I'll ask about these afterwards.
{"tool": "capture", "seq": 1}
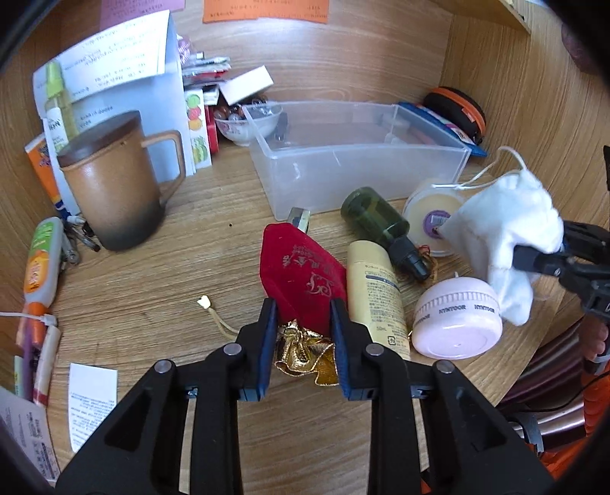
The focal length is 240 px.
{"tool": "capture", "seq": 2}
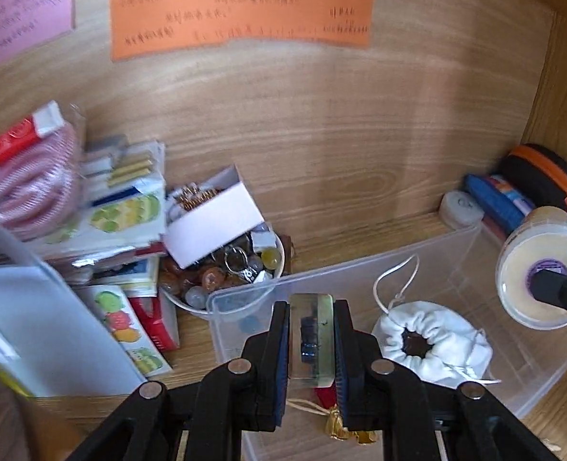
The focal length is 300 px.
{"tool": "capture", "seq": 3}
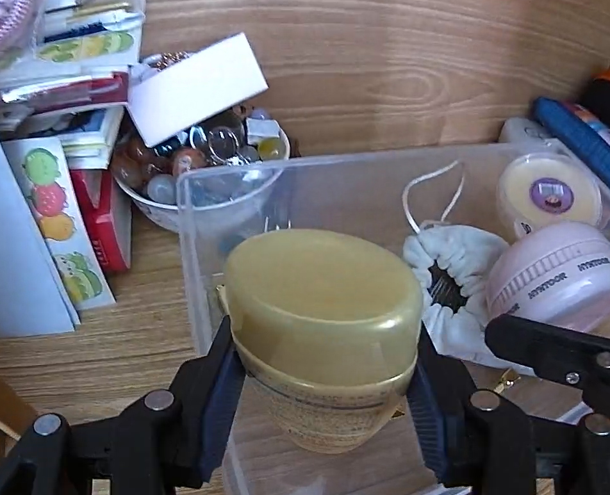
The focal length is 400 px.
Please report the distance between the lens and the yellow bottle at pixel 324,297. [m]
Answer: 0.103 meters
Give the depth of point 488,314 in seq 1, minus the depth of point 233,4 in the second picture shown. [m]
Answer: -0.067 meters
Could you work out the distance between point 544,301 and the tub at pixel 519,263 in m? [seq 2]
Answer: 0.028 meters
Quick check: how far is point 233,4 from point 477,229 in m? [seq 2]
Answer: 0.286 meters
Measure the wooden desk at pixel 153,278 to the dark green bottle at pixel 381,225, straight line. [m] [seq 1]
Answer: 0.194 meters
